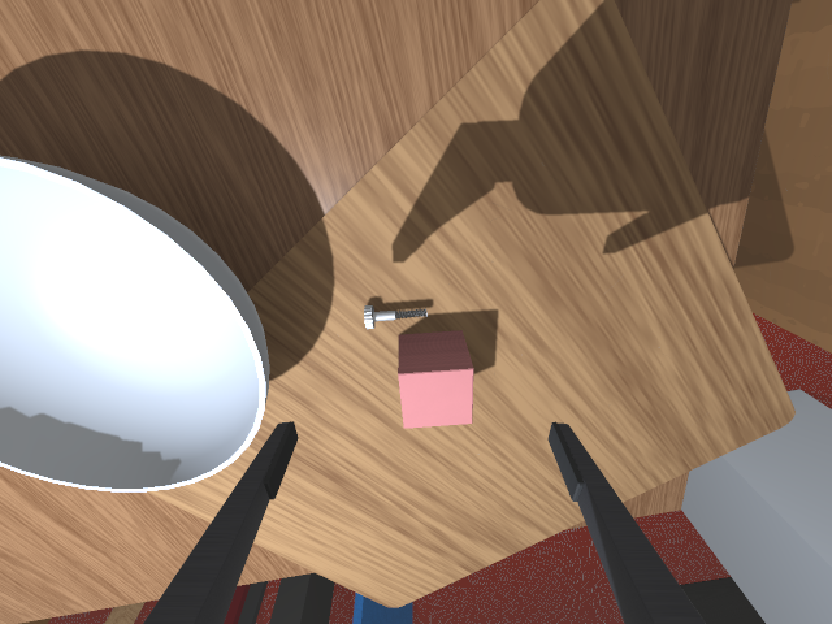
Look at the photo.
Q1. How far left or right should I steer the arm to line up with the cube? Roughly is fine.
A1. right: 7mm

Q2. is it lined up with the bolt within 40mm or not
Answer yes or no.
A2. yes

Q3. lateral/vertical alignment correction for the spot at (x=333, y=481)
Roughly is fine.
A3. left: 73mm, then down: 163mm

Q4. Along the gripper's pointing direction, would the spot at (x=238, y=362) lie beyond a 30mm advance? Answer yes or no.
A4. yes

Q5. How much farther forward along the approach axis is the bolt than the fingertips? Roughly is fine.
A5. 85mm

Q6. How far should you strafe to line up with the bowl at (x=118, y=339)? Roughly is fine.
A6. left: 188mm

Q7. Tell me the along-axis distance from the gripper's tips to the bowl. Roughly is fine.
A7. 82mm

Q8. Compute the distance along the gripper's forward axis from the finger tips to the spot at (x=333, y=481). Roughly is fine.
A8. 87mm

